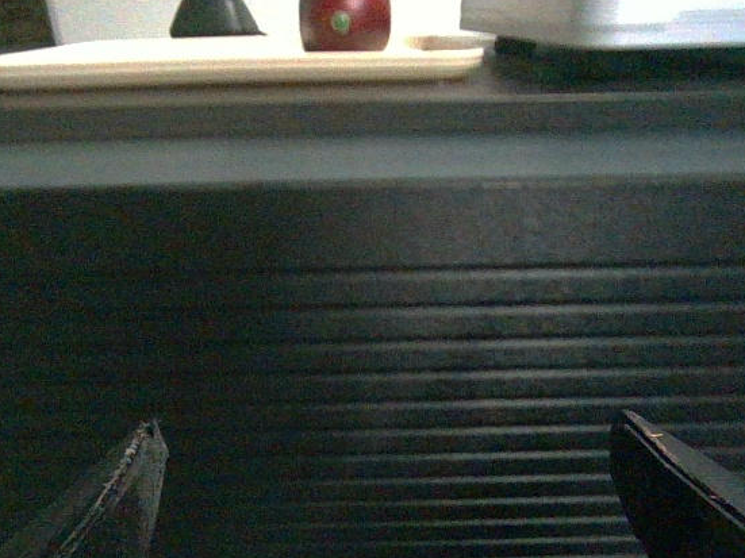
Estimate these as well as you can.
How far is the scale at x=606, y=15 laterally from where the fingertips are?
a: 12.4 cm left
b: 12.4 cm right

b

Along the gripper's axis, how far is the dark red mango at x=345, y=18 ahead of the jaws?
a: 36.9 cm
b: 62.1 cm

a

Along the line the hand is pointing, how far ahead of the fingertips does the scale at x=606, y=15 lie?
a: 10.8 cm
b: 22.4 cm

b

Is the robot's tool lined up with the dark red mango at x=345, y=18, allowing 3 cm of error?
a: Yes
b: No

b

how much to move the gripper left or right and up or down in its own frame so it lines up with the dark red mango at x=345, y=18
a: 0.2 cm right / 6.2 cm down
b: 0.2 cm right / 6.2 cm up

b

